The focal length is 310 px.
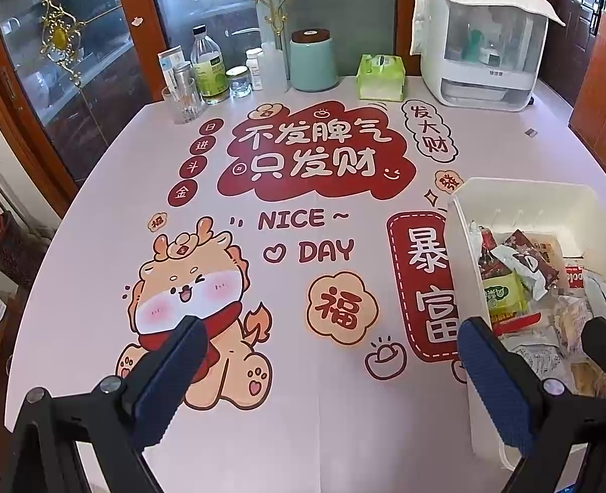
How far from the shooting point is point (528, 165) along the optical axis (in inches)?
17.46

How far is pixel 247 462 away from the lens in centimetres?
25.4

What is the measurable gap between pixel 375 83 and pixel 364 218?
0.347 metres

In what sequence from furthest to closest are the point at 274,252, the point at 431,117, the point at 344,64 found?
1. the point at 344,64
2. the point at 431,117
3. the point at 274,252

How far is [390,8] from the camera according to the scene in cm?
56.8

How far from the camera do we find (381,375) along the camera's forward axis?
294 millimetres

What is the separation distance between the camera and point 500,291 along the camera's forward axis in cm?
27.1

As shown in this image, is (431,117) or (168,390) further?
(431,117)

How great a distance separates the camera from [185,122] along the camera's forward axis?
64.7cm

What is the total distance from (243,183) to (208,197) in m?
0.061

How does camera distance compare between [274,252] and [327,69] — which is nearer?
[274,252]

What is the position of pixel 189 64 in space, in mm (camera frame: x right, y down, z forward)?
(-281, -426, 615)

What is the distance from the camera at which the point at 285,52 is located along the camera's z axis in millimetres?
608

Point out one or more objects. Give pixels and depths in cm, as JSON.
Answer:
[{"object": "bare printed tablecloth", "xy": [281, 447], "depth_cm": 26.2}]

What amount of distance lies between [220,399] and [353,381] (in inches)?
5.63

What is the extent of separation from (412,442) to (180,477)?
245 mm

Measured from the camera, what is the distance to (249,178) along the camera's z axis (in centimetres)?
49.3

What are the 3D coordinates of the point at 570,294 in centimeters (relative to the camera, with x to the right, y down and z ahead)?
(31.3, 6.2, 26.3)
